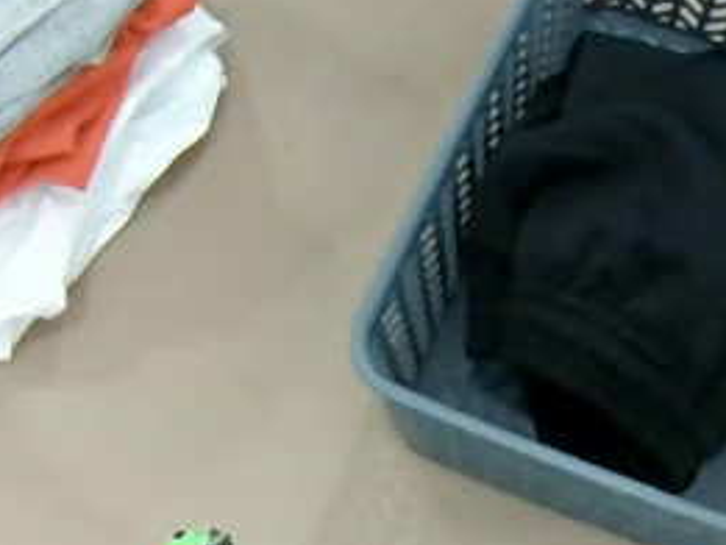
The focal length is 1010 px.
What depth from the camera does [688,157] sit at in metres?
0.358

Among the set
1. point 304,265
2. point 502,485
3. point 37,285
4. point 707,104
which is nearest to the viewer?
point 707,104

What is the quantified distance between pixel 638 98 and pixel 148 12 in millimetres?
242

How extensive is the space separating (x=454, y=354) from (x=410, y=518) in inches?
3.19

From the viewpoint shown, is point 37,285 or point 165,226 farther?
point 165,226

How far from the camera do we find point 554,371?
0.377 meters

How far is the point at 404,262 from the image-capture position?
1.251 ft

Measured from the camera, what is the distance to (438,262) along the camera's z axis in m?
0.432

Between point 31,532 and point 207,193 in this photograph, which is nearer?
point 31,532

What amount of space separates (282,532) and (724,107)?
0.275 meters

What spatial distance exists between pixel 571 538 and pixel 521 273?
141 millimetres

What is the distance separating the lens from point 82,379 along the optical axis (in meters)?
0.498

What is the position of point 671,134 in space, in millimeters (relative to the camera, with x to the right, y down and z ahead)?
(114, -52, 363)

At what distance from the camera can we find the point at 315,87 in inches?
21.81

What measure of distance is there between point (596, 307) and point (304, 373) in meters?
0.172

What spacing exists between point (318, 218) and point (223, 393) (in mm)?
102

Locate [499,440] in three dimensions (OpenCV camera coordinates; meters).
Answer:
(0.047, 0.060, 0.353)

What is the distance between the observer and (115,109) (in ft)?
1.591

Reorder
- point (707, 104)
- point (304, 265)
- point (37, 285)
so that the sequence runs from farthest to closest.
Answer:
1. point (304, 265)
2. point (37, 285)
3. point (707, 104)

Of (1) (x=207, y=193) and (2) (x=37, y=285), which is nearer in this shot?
(2) (x=37, y=285)

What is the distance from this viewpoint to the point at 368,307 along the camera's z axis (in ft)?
1.195

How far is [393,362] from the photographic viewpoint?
0.406m

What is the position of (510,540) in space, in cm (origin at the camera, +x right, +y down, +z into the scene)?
(6.5, 12.3, 45.0)
